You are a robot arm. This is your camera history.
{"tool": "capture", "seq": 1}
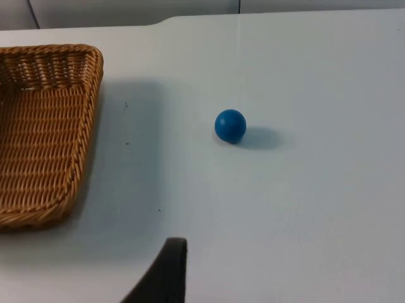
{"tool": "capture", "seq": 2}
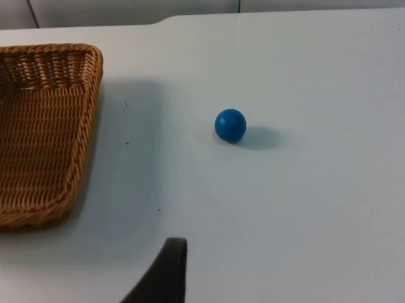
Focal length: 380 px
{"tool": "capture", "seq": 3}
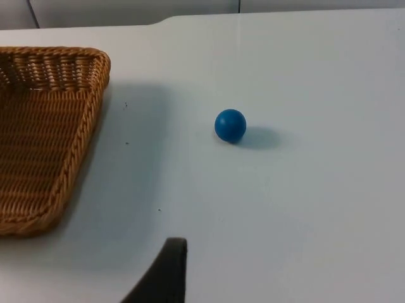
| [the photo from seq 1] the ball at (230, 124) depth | 19.6 inches |
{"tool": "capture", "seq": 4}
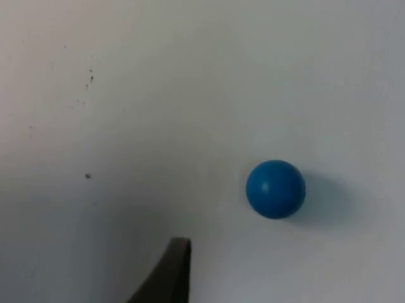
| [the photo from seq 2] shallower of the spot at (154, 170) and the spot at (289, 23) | The spot at (154, 170) |
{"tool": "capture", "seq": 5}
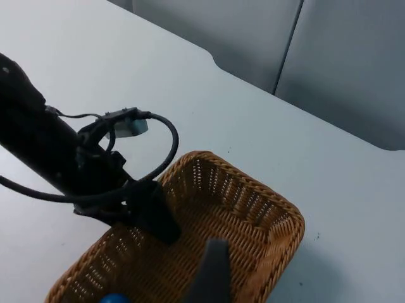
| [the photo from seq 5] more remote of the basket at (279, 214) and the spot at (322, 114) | The spot at (322, 114) |
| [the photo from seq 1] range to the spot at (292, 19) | 28.5 inches |
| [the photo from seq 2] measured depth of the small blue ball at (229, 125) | 19.6 inches |
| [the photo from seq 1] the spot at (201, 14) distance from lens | 30.8 inches |
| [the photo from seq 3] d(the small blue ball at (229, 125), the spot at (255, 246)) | 6.4 inches |
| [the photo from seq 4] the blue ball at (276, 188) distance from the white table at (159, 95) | 4.8 inches |
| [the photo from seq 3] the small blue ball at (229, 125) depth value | 19.6 inches |
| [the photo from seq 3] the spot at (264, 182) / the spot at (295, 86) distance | 7.7 inches |
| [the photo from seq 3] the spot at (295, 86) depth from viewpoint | 23.5 inches |
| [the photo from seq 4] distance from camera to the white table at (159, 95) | 12.3 inches |
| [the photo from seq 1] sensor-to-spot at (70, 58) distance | 22.4 inches |
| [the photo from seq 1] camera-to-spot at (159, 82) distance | 24.3 inches |
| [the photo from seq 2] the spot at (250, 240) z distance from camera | 16.8 inches |
